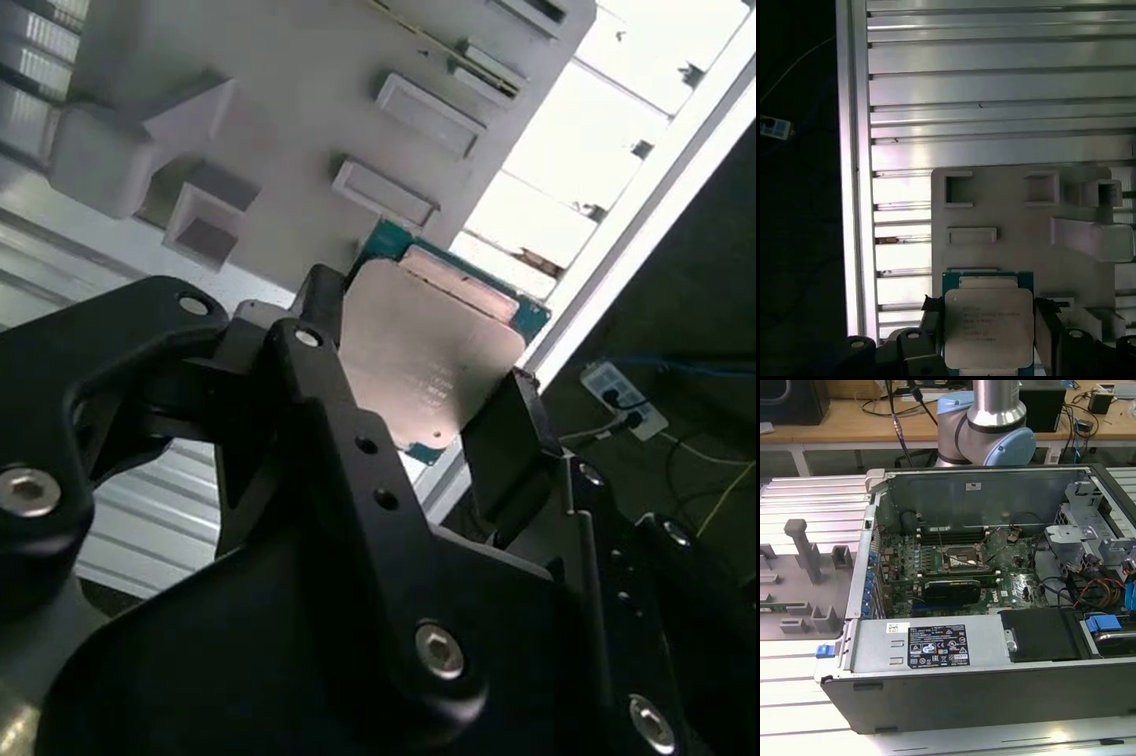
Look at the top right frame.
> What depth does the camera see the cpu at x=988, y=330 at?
14.6 centimetres.
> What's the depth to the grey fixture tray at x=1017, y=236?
Close to 36.2 centimetres.
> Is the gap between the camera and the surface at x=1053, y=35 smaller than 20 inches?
yep
